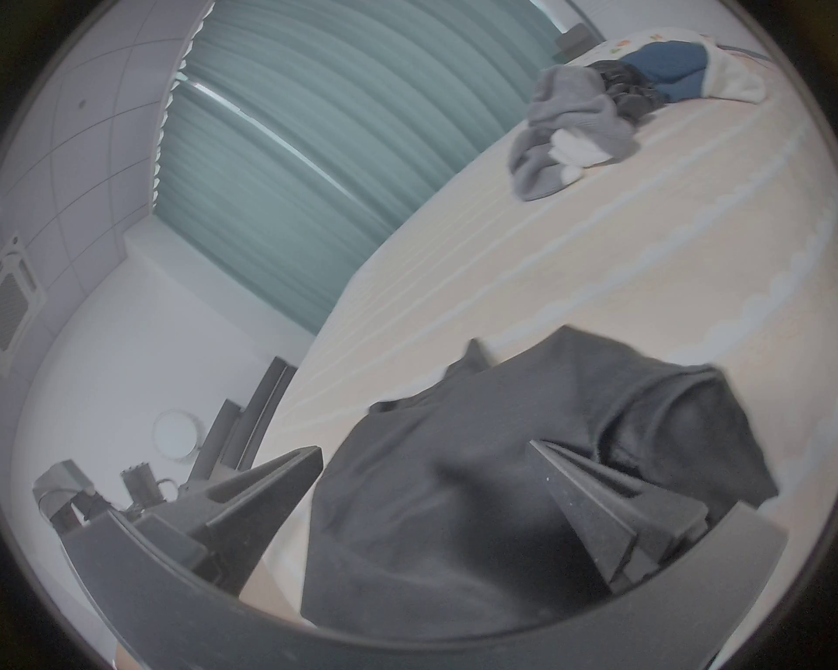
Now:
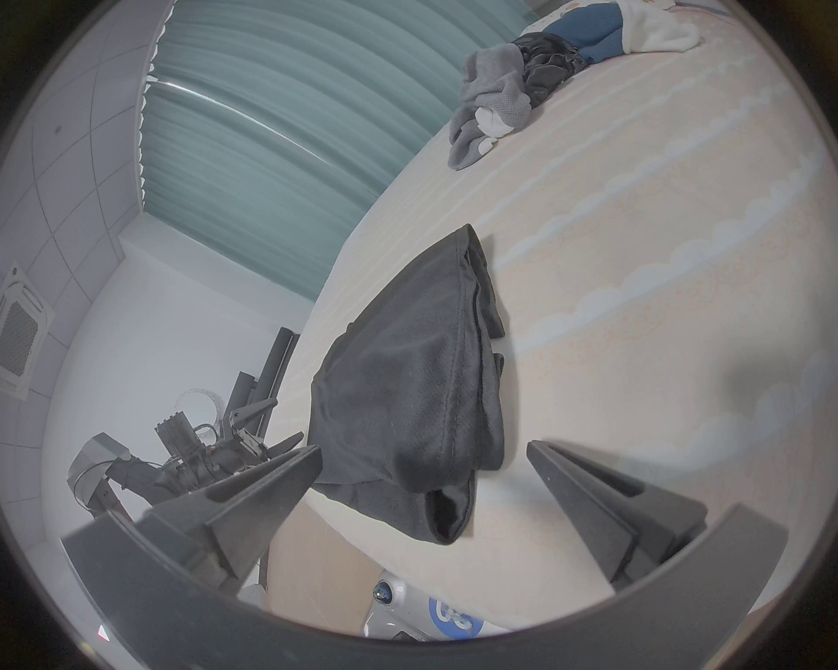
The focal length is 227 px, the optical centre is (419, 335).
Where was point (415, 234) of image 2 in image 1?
[477, 276]
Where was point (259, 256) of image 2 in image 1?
[262, 279]
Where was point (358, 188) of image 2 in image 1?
[373, 221]
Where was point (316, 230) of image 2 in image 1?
[324, 259]
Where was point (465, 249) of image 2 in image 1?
moved
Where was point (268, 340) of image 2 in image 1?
[260, 369]
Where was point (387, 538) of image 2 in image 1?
out of view
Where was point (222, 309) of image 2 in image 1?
[217, 329]
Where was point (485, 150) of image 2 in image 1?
[571, 179]
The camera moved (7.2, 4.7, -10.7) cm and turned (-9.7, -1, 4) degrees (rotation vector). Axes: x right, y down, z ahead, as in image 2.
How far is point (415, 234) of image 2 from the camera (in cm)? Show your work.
Same point in image 1: (477, 276)
Lens distortion: small
With the camera's turn undone = (477, 276) rotated by (9.7, 1, -4) degrees = (479, 228)
Parallax in x = 479 - 415 = 64 px
Pixels from centre = 479 - 419 = 60 px
Depth = (focal length * move right - pixels from centre * move ahead) / parallax = (227 * 7.2 - 60 * (-10.7)) / 64 = (1634.4 - (-642)) / 64 = 2276.4 / 64 = 35.6 cm
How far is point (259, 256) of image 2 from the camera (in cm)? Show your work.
Same point in image 1: (262, 279)
Lens distortion: too large to triangulate
Depth ~ 201.5 cm
